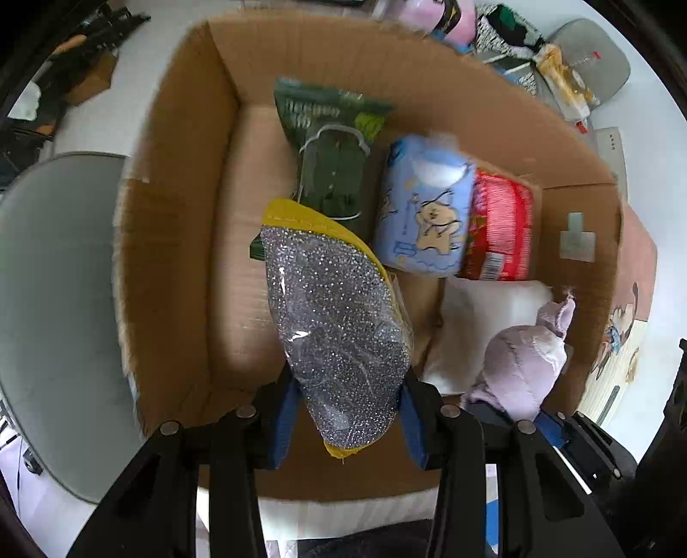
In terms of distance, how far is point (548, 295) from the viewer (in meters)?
0.18

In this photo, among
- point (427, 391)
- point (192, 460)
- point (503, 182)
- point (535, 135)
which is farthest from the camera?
point (503, 182)

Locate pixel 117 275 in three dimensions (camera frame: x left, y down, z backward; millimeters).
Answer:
(94, -7, -79)

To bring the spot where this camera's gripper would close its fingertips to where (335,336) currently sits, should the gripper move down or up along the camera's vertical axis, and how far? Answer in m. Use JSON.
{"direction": "up", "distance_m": 0.019}

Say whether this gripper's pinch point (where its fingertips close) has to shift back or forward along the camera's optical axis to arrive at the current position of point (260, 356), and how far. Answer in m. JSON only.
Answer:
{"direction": "forward", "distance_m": 0.071}

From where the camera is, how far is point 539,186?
0.706ft

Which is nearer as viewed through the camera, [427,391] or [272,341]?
[427,391]

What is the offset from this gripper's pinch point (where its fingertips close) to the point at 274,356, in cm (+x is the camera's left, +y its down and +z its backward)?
(5.6, 1.8, -7.2)

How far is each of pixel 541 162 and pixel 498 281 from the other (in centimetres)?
12.1

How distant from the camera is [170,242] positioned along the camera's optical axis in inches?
4.53

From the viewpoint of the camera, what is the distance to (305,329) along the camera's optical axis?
0.09 metres

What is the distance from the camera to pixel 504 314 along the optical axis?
17.3 centimetres

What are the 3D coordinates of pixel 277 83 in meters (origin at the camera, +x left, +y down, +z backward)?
(0.043, -0.133, -0.126)

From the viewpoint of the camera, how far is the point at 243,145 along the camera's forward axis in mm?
164

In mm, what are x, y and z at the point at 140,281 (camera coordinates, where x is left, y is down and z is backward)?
(92, -4, -93)

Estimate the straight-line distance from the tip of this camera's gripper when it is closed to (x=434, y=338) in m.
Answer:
0.12

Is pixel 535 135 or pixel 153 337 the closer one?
pixel 153 337

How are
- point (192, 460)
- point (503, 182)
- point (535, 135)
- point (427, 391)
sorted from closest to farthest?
point (192, 460), point (427, 391), point (535, 135), point (503, 182)

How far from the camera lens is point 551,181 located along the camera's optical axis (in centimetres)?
19.4

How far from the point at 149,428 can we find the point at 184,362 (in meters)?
0.06

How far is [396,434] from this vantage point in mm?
178

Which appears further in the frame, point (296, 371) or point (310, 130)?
point (310, 130)

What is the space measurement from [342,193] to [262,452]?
0.432 feet

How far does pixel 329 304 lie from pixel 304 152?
9.6 centimetres

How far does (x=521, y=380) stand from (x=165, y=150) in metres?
0.20

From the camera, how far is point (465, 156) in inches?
7.73

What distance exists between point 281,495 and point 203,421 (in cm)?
8.3
